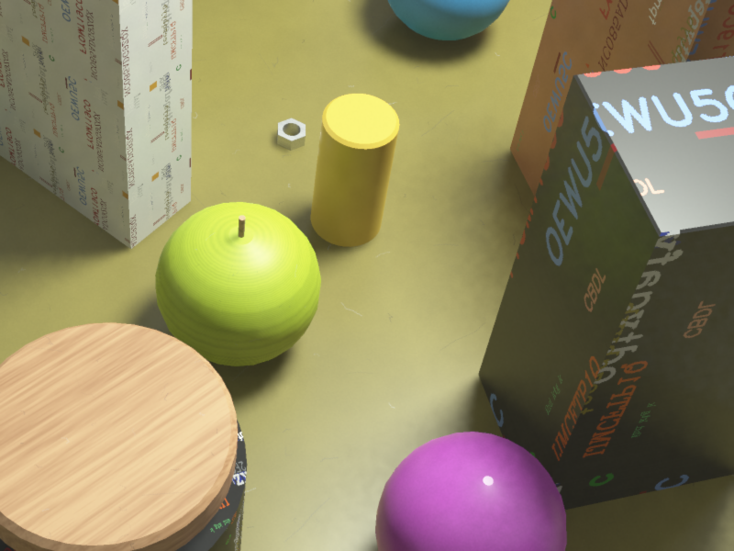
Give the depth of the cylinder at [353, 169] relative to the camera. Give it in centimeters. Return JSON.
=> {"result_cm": 52.8}
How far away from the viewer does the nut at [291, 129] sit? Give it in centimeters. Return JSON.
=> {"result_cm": 60.6}
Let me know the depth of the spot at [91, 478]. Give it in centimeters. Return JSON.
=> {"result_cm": 36.3}
